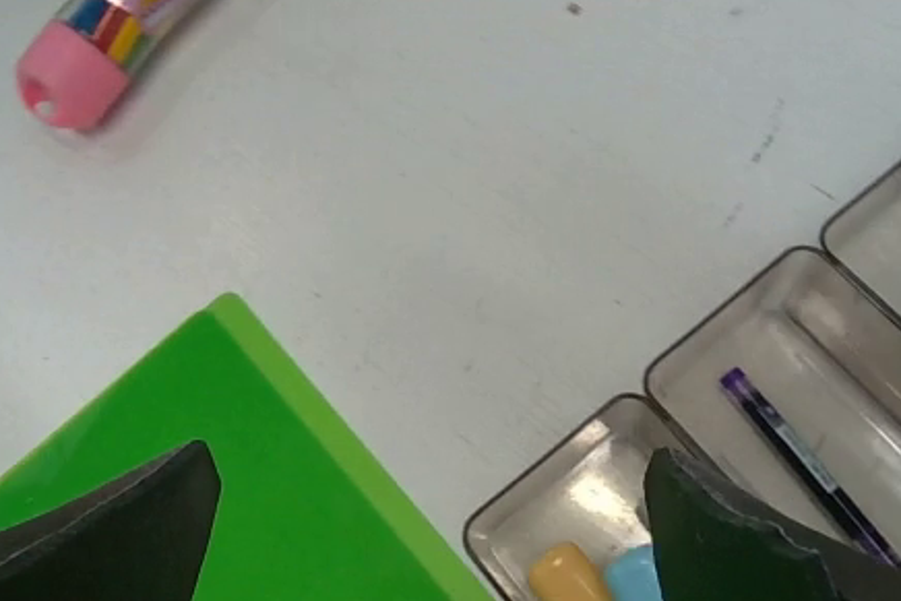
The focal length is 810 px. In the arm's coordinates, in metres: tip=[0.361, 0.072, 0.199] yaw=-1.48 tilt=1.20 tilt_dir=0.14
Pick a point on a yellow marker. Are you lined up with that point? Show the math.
Yellow marker: pixel (571, 597)
Spot straight below the gripper: (507, 557)
Offset right in the picture: about 0.025 m
Offset up in the picture: about -0.016 m
Picture right, in the arm's axes = (cos(yaw), sin(yaw)) = (cos(-1.48), sin(-1.48)) = (0.091, -0.996)
Picture up, in the arm's axes = (-sin(yaw), cos(yaw)) = (0.996, 0.091)
Move = offset right * picture right + offset up * picture up = 0.025 * (0.091, -0.996) + (-0.016) * (0.996, 0.091) = (-0.014, -0.026) m
Goal = tip + move = (0.361, 0.072) + (-0.014, -0.026) = (0.347, 0.046) m
Distance to move = sqrt((-0.014)^2 + (-0.026)^2) = 0.030 m
Lined up (within 0.02 m)? 0.030 >= 0.02, so no
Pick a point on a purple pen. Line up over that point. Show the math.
Purple pen: pixel (794, 459)
Spot straight below the gripper: (507, 557)
Offset right in the picture: about 0.113 m
Offset up in the picture: about 0.035 m
Picture right, in the arm's axes = (cos(yaw), sin(yaw)) = (cos(-1.48), sin(-1.48)) = (0.091, -0.996)
Picture up, in the arm's axes = (-sin(yaw), cos(yaw)) = (0.996, 0.091)
Move = offset right * picture right + offset up * picture up = 0.113 * (0.091, -0.996) + 0.035 * (0.996, 0.091) = (0.045, -0.109) m
Goal = tip + move = (0.361, 0.072) + (0.045, -0.109) = (0.406, -0.037) m
Distance to move = sqrt(0.045^2 + (-0.109)^2) = 0.118 m
Already lined up (within 0.02 m)? 0.118 >= 0.02, so no
